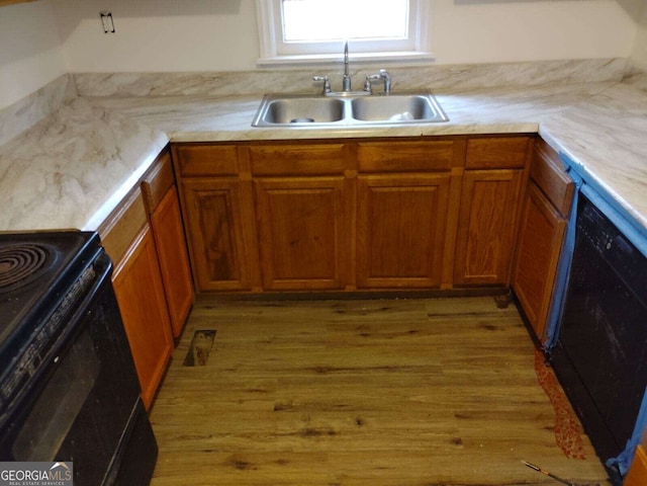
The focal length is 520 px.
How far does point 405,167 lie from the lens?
7.29 ft

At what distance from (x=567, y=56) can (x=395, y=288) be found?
1.41m

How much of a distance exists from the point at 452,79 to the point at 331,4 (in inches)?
27.9

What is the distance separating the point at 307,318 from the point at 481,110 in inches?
48.4

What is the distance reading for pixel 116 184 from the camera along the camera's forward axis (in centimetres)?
166

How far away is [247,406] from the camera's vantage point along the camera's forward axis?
6.67 ft

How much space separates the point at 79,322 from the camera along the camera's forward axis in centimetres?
125

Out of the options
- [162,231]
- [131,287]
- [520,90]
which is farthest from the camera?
[520,90]

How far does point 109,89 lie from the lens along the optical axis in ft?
8.62

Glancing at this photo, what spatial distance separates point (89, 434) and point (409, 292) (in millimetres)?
1675

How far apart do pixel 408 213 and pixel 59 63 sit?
182 centimetres

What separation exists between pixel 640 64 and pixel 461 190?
1117 millimetres

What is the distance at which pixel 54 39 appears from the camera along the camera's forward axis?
97.7 inches

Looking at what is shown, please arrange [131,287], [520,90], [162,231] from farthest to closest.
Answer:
[520,90] > [162,231] > [131,287]

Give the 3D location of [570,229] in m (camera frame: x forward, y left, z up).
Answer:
(1.87, -0.88, 0.05)

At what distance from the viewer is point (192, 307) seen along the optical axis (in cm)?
261

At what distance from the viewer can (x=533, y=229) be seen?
2225 millimetres

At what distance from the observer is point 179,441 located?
189cm

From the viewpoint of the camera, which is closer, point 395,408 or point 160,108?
point 395,408

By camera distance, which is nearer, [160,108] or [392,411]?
[392,411]

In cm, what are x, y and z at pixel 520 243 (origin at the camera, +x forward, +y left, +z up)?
(238, -89, 0)

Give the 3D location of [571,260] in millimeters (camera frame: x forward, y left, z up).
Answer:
(1891, -897, -64)
